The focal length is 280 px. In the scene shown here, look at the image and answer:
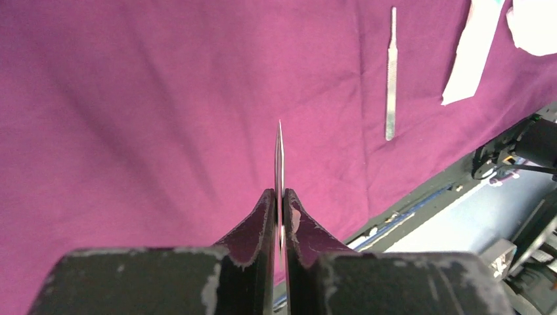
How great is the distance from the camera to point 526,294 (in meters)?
2.864

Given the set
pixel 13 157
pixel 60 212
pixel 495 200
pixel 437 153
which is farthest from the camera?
pixel 495 200

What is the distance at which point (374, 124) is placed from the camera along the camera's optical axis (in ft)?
0.877

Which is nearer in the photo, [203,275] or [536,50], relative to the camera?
[203,275]

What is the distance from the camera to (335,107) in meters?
0.233

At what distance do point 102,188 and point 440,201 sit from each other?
16.92 inches

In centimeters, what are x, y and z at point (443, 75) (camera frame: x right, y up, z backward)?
(15.9, 8.3, -28.0)

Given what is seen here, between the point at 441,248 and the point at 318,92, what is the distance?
1.539 feet

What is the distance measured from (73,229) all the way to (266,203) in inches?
5.67

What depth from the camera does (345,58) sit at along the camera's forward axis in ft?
0.703

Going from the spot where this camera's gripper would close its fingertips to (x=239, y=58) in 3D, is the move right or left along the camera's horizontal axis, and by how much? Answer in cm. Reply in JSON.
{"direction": "left", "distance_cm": 2.5}

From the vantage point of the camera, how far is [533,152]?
0.409 metres

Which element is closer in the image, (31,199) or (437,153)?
(31,199)

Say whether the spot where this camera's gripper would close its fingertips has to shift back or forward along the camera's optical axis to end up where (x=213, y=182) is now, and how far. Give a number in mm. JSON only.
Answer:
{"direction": "forward", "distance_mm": 64}

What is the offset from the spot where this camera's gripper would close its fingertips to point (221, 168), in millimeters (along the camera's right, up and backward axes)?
(-44, 11, -62)

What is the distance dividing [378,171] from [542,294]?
12.196 feet

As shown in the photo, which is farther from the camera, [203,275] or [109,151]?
[109,151]

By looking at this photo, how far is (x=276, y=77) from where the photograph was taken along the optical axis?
0.195m

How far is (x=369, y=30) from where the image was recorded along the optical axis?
0.212 meters

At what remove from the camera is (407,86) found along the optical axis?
262mm

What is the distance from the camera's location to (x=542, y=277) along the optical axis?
292.4 cm

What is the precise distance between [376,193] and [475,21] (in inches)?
7.55

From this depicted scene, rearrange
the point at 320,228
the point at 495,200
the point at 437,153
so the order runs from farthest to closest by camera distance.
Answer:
the point at 495,200 > the point at 437,153 > the point at 320,228

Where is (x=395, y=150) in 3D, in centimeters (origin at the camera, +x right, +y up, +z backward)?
(12.0, 0.8, -30.4)

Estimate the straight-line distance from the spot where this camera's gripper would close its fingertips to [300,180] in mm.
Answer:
111

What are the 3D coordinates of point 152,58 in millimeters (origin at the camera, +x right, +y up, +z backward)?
(-71, 55, -153)

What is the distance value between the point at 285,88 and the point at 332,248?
149 mm
